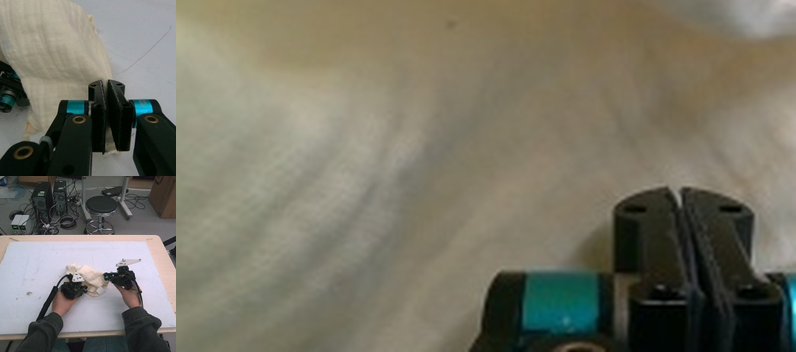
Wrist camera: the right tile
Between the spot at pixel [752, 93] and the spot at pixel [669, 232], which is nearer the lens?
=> the spot at pixel [669, 232]
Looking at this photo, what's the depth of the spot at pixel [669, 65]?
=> 5.4 inches
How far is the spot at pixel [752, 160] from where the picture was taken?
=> 4.8 inches
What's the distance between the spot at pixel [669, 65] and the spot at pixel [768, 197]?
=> 1.3 inches
